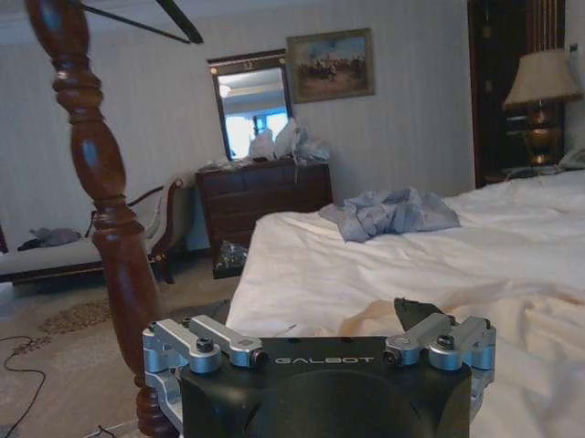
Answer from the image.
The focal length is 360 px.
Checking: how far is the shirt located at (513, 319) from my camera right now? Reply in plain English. The depth of the shirt located at (513, 319) is 53cm.
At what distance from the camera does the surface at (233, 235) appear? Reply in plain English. Seen from the camera, the surface at (233, 235) lies at a depth of 324cm.
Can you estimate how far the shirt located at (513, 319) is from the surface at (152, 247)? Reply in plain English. The distance from the surface at (152, 247) to the shirt located at (513, 319) is 282cm.
